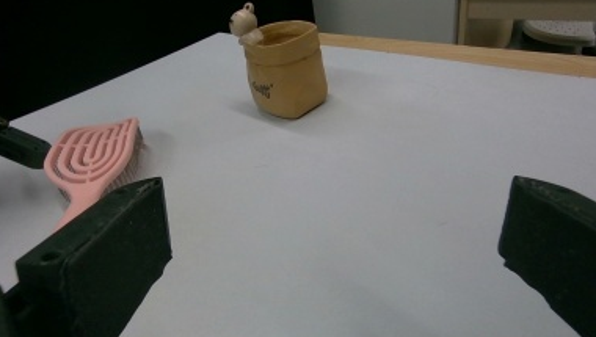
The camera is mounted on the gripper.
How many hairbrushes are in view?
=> There is one hairbrush.
How much is the distance from the hairbrush at (93, 155) to the cup at (287, 68)?
=> 7.5 inches
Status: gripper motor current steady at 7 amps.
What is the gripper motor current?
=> The gripper motor current is 7 amps.
Estimate the distance from the camera to the cup at (287, 68).
=> 12.2 inches
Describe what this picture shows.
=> A pink hairbrush and a tan pouch-like pot with a small figure on its rim sit on a pale tabletop, with dark gripper fingers in the foreground.
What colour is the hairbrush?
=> Light pink
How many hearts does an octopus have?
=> An octopus has three hearts.
